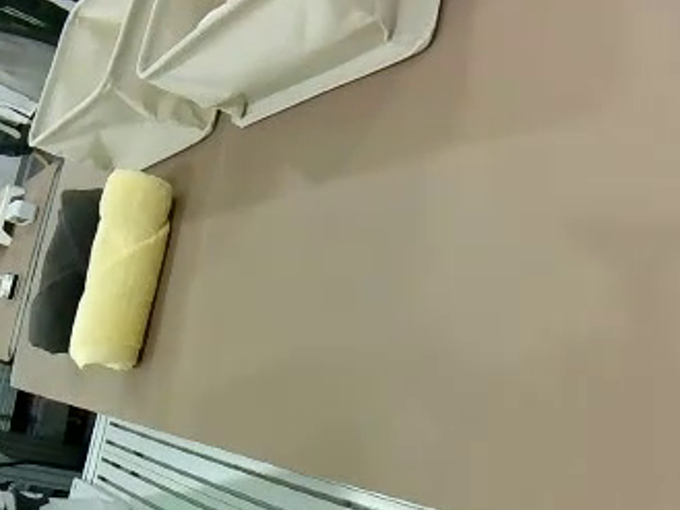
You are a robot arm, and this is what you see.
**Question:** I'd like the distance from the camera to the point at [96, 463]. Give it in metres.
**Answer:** 1.115 m

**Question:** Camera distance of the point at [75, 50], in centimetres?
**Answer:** 97.2 cm

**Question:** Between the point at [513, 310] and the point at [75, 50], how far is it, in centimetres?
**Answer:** 78.0 cm

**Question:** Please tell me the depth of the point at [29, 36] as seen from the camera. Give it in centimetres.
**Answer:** 189.5 cm

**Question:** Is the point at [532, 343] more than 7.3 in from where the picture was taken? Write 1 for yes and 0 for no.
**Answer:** 1

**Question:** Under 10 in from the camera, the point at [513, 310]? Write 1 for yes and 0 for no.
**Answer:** 0

